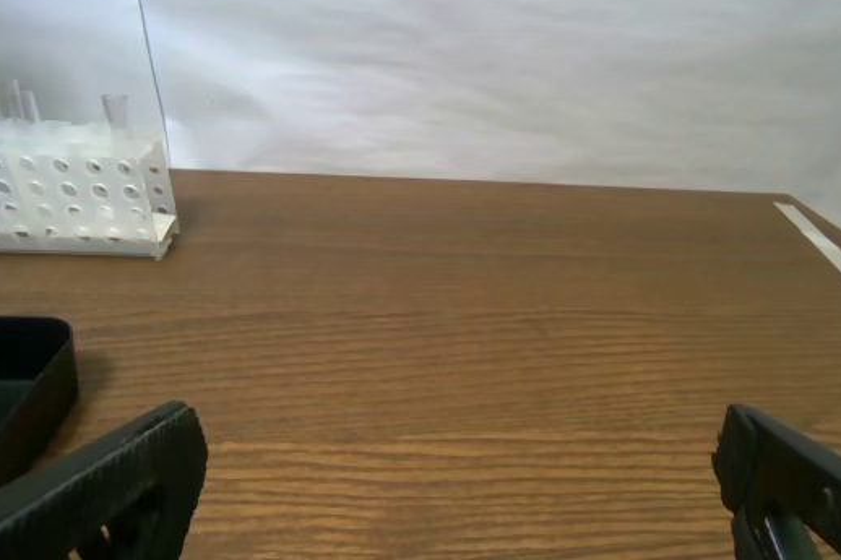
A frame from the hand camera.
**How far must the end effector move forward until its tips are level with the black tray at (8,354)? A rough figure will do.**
Depth-wise, along the approach, the black tray at (8,354) lies in front of the fingers by 6 in.

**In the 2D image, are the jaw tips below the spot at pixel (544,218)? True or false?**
True.

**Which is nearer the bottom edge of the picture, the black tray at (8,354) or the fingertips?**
The fingertips are nearer the bottom of the picture than the black tray at (8,354).

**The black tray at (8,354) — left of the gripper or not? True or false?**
True.

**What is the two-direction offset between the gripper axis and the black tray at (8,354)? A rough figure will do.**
To line the gripper up with the black tray at (8,354) in its own frame, it should move 10 in left and 4 in down.

